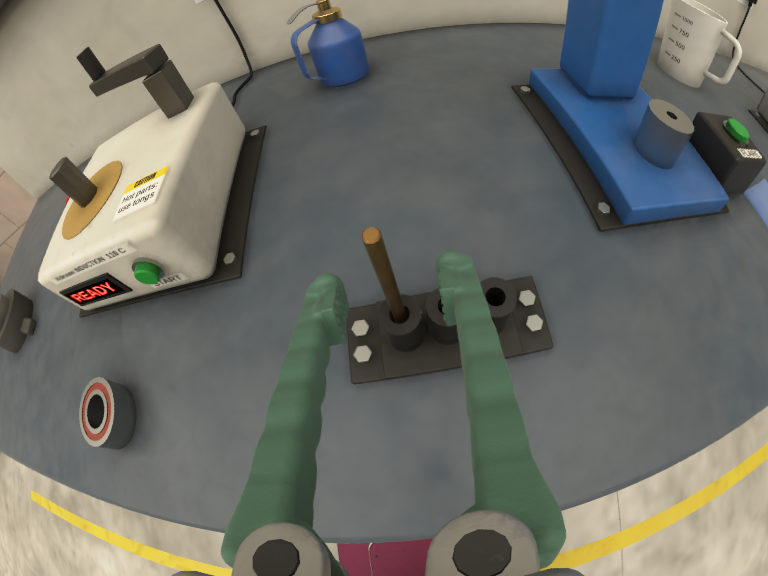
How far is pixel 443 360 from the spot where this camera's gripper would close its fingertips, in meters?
0.082

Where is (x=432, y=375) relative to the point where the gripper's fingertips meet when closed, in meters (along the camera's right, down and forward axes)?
(0.031, 0.063, 0.056)

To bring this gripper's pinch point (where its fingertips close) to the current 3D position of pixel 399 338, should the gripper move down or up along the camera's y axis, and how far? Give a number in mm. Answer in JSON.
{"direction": "down", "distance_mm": 32}

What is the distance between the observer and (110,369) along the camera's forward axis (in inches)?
11.06

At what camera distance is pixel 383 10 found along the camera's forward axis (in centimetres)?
44.2

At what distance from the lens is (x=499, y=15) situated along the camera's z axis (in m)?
0.450

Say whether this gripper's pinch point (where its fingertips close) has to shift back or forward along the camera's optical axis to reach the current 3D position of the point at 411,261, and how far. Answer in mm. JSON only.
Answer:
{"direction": "forward", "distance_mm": 99}

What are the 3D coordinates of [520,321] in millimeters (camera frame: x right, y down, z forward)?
(100, 24, 230)

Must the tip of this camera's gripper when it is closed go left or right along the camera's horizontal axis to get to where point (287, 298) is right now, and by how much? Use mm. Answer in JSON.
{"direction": "left", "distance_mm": 86}

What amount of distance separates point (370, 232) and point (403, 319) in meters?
0.086

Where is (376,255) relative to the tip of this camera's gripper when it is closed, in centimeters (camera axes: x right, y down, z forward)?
(-0.7, -1.2, -3.9)

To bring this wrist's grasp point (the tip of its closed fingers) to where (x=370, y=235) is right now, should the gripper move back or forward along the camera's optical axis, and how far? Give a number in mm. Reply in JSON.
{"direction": "back", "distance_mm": 46}

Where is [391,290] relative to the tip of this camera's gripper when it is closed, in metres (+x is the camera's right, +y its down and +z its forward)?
(0.000, 0.003, -0.009)

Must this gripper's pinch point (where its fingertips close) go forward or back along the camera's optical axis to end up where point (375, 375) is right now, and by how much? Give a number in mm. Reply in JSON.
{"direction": "forward", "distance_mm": 58}

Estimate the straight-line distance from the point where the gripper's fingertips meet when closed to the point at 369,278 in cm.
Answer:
10.0

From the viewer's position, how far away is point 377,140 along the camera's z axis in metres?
0.347

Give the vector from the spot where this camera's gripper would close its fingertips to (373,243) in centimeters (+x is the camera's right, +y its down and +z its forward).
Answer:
(-0.8, -1.5, -4.7)

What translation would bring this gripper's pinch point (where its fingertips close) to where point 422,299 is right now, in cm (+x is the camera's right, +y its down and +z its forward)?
(2.5, 1.0, 7.4)
